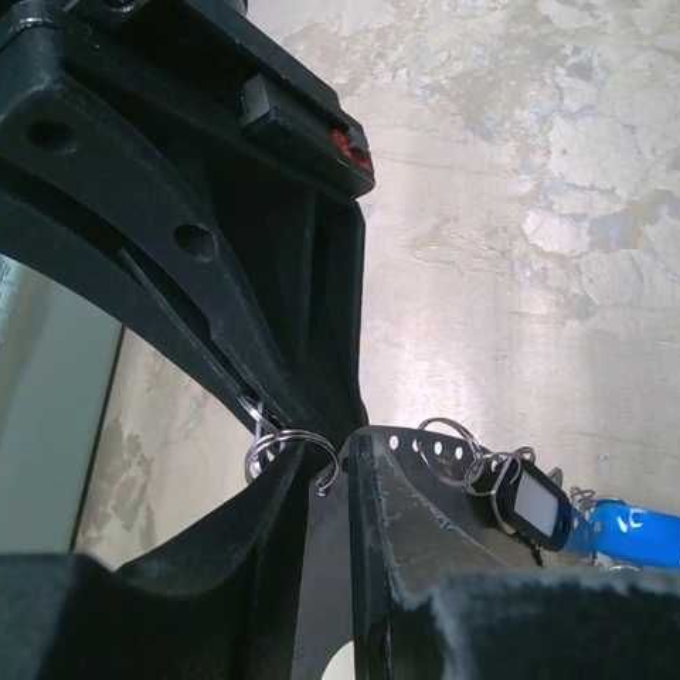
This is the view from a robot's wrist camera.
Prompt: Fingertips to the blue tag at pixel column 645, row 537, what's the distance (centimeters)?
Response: 15 cm

